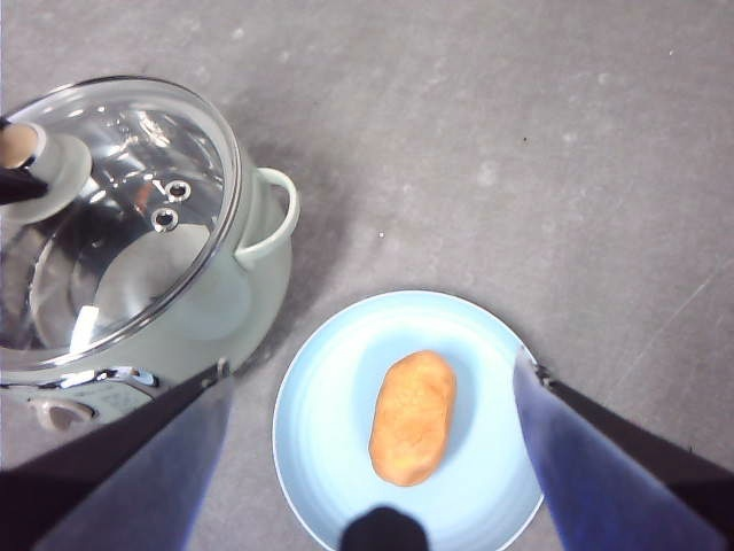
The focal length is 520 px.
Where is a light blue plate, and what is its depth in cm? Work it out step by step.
Location: (477, 502)
Edge pixels: (407, 292), (407, 513)
Span in pixels = 513 - 292 = 221 px
Physical span ≈ 16.0 cm
Distance = focal length * physical span / span in pixels = 520 * 16.0 / 221 = 37.6 cm
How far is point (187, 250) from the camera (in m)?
0.459
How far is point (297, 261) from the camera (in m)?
0.470
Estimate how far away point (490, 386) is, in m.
0.389
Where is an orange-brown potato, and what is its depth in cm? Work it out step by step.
Location: (414, 408)
Edge pixels: (400, 484), (424, 352)
Span in pixels = sqrt((424 - 400)^2 + (484 - 352)^2) = 134 px
Physical span ≈ 8.7 cm
Distance = focal length * physical span / span in pixels = 520 * 8.7 / 134 = 33.8 cm
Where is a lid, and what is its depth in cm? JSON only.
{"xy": [108, 253], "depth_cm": 47.0}
